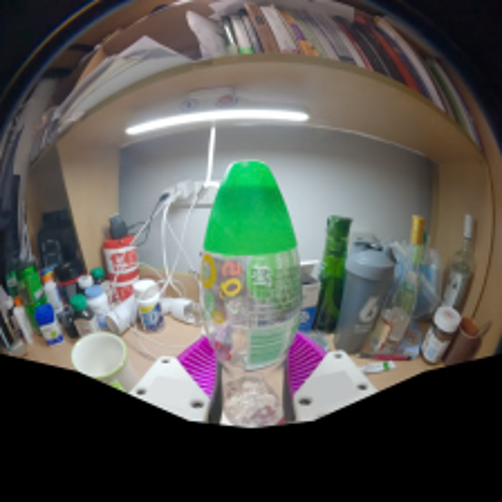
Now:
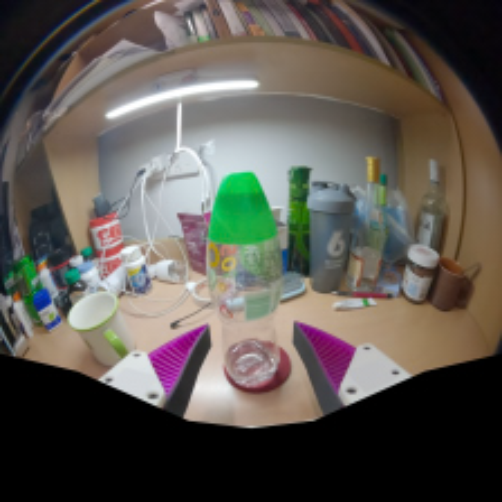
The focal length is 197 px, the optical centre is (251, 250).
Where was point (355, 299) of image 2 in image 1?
[376, 362]
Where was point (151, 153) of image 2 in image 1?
[178, 178]
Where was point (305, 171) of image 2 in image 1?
[346, 223]
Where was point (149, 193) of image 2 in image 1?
[171, 224]
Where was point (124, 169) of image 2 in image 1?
[147, 189]
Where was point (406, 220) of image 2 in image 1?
[436, 278]
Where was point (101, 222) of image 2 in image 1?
[116, 246]
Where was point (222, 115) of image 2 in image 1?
[258, 145]
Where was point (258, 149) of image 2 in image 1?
[293, 187]
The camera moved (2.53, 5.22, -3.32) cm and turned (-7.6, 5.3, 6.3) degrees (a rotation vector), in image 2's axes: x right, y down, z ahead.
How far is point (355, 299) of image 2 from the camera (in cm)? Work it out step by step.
In image 1: (376, 362)
Lens distortion: too large to triangulate
Depth by eye: about 34.5 cm
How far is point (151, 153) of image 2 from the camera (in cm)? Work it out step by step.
In image 1: (178, 178)
Lens distortion: too large to triangulate
Depth by eye: about 53.9 cm
